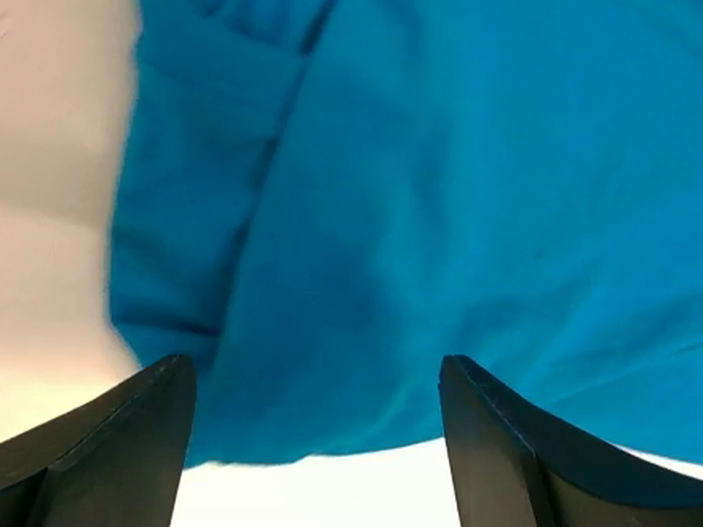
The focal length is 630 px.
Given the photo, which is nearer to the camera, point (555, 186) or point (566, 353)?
point (555, 186)

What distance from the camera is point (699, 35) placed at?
0.550ft

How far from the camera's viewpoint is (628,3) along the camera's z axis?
16.0 centimetres

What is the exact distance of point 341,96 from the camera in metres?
0.16

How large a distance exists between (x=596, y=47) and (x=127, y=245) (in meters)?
0.13

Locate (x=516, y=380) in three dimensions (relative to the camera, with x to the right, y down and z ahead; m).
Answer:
(0.055, 0.040, 0.209)

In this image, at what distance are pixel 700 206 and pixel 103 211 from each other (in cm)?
17.4

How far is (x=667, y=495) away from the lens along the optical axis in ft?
0.20

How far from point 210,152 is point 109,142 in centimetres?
2.5

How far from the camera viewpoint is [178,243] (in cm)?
16.8

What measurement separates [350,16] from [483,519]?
114 mm

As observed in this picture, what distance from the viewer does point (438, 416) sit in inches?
8.22

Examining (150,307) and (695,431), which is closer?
(150,307)

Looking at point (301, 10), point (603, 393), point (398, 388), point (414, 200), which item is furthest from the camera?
point (603, 393)

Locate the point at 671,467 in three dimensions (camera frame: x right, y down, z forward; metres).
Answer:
(0.130, 0.082, 0.249)

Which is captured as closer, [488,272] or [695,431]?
[488,272]

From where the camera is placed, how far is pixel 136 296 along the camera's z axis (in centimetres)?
17.3

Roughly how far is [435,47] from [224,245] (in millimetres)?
74

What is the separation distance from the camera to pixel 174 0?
0.473 ft

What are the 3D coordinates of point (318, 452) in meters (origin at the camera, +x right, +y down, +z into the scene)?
(-0.011, 0.063, 0.206)

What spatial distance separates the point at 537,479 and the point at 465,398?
4.4 centimetres

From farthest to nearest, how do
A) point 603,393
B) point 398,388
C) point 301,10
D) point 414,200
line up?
point 603,393 → point 398,388 → point 414,200 → point 301,10

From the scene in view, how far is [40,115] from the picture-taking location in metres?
0.15
